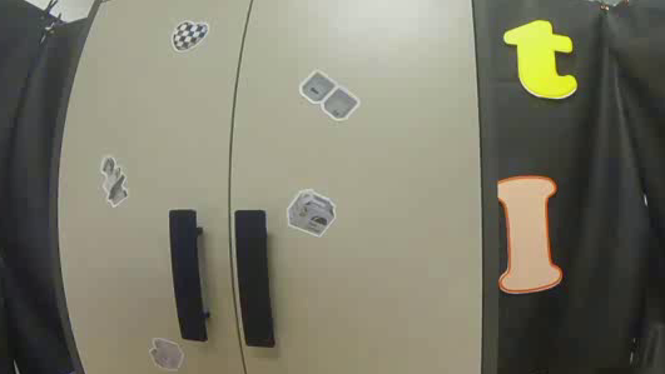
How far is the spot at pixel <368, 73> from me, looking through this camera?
It's about 38.8 cm away.

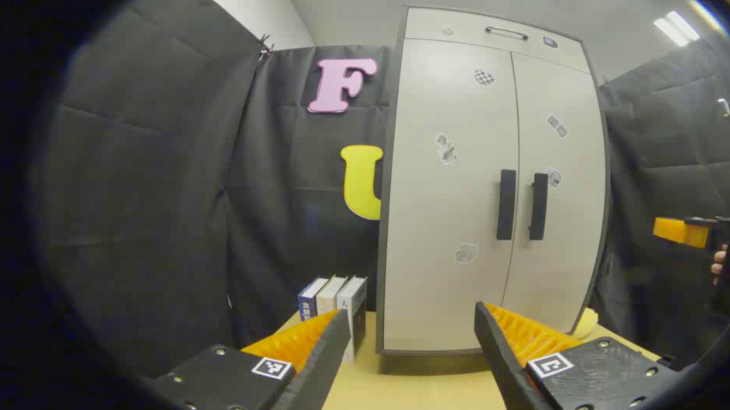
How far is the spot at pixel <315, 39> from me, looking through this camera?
It's about 211.8 cm away.

